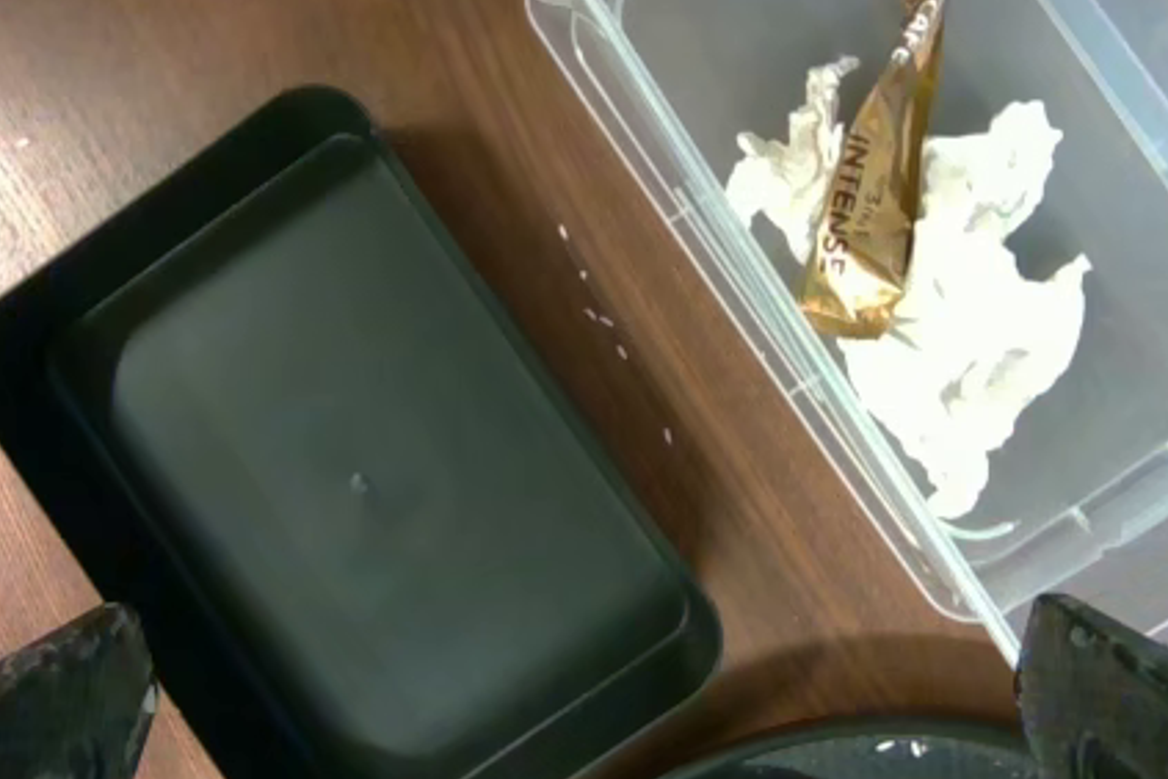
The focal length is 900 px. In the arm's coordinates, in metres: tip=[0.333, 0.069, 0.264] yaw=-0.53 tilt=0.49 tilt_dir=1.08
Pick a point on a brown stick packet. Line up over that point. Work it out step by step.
Brown stick packet: at (851, 288)
Spot straight below the gripper: (602, 438)
Offset right in the image ≈ 0.093 m
Offset up in the image ≈ 0.059 m
Image right, in the arm's axes = (cos(yaw), sin(yaw)) = (cos(-0.53), sin(-0.53)) = (0.863, -0.506)
Image up, in the arm's axes = (-sin(yaw), cos(yaw)) = (0.506, 0.863)
Move = offset right × image right + offset up × image up = 0.093 × (0.863, -0.506) + 0.059 × (0.506, 0.863) = (0.110, 0.004) m
Target = tip + move = (0.333, 0.069) + (0.110, 0.004) = (0.443, 0.073) m
Distance to move = √(0.110² + 0.004²) = 0.110 m
Already lined up (within 0.02 m)? 0.110 ≥ 0.02, so no
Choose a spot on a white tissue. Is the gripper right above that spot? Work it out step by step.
White tissue: at (951, 374)
Spot straight below the gripper: (602, 438)
Offset right in the image ≈ 0.132 m
Offset up in the image ≈ 0.028 m
Image right, in the arm's axes = (cos(yaw), sin(yaw)) = (cos(-0.53), sin(-0.53)) = (0.863, -0.506)
Image up, in the arm's axes = (-sin(yaw), cos(yaw)) = (0.506, 0.863)
Move = offset right × image right + offset up × image up = 0.132 × (0.863, -0.506) + 0.028 × (0.506, 0.863) = (0.128, -0.043) m
Target = tip + move = (0.333, 0.069) + (0.128, -0.043) = (0.461, 0.026) m
Distance to move = √(0.128² + (-0.043)²) = 0.135 m
Lined up (within 0.02 m)? 0.135 ≥ 0.02, so no
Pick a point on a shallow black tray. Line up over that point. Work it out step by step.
Shallow black tray: at (305, 454)
Spot straight below the gripper: (602, 438)
Offset right in the image ≈ -0.124 m
Offset up in the image ≈ -0.009 m
Image right, in the arm's axes = (cos(yaw), sin(yaw)) = (cos(-0.53), sin(-0.53)) = (0.863, -0.506)
Image up, in the arm's axes = (-sin(yaw), cos(yaw)) = (0.506, 0.863)
Move = offset right × image right + offset up × image up = -0.124 × (0.863, -0.506) + (-0.009) × (0.506, 0.863) = (-0.112, 0.055) m
Target = tip + move = (0.333, 0.069) + (-0.112, 0.055) = (0.221, 0.124) m
Distance to move = √((-0.112)² + 0.055²) = 0.125 m
Already lined up (within 0.02 m)? 0.125 ≥ 0.02, so no
